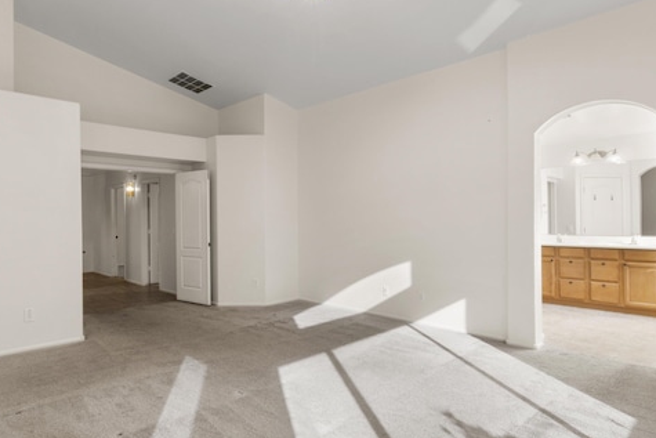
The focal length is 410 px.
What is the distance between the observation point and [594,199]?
6.88m

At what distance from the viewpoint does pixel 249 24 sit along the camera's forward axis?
5.16 metres

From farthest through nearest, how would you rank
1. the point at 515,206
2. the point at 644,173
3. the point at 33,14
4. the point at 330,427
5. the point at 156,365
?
1. the point at 644,173
2. the point at 33,14
3. the point at 515,206
4. the point at 156,365
5. the point at 330,427

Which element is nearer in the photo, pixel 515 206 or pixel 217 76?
pixel 515 206

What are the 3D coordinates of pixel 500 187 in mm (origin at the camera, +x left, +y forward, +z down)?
(-1918, 4734, -342)

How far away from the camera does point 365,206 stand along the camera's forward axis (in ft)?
20.4

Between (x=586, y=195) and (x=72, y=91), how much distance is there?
26.9ft

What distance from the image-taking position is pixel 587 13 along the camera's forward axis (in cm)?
409

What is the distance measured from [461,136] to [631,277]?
337 cm

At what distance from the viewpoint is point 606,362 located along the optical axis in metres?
3.98

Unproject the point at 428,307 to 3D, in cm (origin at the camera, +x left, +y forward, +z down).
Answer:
(-130, 536, 115)

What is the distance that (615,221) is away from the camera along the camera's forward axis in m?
6.65

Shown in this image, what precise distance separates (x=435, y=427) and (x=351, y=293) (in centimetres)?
374

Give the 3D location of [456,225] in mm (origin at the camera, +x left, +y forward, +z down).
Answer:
(-1557, 5121, 96)

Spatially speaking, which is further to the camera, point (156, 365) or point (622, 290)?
point (622, 290)

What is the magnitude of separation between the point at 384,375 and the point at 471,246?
209 centimetres

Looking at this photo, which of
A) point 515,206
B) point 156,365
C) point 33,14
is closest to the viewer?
point 156,365

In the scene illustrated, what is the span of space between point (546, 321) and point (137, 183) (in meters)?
8.39

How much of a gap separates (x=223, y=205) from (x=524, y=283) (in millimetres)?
4573

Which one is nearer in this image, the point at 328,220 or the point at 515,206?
the point at 515,206

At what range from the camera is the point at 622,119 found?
6231 mm

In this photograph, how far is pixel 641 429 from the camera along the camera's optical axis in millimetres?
2686

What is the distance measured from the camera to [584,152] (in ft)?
23.0
